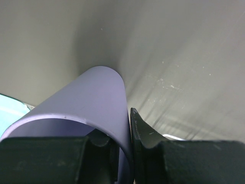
Where is the lavender cup @ x=96, y=99 left-right relative to the gripper fingers, and how far?
=> Left 0.8 in
